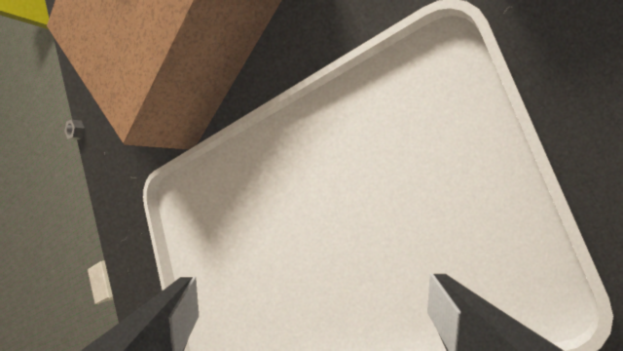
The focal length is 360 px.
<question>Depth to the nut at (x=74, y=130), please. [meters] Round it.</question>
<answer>Looks like 0.38 meters.</answer>
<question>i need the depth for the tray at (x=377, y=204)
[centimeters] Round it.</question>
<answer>Maybe 21 centimeters.</answer>
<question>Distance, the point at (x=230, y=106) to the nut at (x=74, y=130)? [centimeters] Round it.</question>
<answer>Best guess: 22 centimeters.</answer>
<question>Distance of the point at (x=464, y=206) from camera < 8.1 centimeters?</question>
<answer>no</answer>
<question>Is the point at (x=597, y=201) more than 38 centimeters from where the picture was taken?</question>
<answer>no</answer>
